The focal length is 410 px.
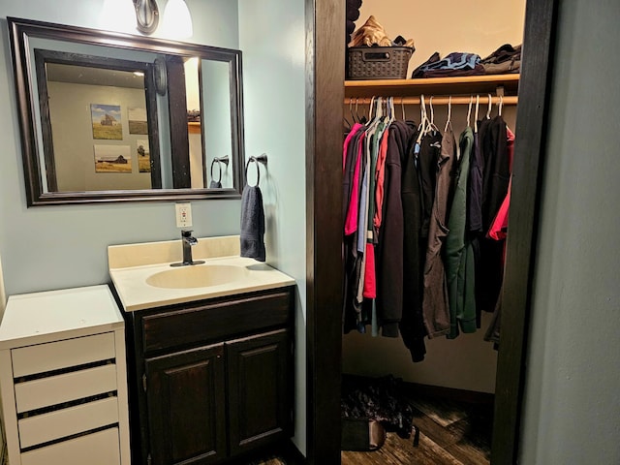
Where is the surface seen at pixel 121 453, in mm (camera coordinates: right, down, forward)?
(-720, 846, 1564)

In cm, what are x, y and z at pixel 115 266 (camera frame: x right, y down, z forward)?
(-94, 17, 198)

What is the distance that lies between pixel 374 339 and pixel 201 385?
1.16m

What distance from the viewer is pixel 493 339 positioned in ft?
5.77

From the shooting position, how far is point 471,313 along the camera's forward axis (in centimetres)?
187

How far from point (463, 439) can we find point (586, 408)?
57.0 inches

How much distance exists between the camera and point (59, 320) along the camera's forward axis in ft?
4.96

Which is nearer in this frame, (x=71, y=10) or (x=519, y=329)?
(x=519, y=329)

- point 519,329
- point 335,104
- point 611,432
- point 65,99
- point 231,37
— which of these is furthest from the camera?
point 231,37

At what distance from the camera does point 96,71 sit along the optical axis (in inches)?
74.0

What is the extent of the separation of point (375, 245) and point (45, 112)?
5.11ft

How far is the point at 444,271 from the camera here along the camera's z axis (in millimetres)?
1872

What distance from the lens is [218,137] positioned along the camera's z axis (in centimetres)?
222

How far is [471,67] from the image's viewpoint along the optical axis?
186 cm

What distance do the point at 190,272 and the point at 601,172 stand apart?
176 cm

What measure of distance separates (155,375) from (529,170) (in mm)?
1425

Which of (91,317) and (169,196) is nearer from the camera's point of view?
(91,317)

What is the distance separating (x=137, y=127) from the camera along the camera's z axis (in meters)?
1.99

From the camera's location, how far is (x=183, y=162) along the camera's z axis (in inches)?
84.3

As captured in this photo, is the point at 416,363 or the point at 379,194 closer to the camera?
the point at 379,194

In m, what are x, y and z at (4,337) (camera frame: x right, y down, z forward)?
(-1.01, 0.35, 1.35)

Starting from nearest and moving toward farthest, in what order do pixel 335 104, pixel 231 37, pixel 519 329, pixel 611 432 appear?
pixel 611 432 → pixel 519 329 → pixel 335 104 → pixel 231 37

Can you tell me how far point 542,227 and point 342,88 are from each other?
927 millimetres
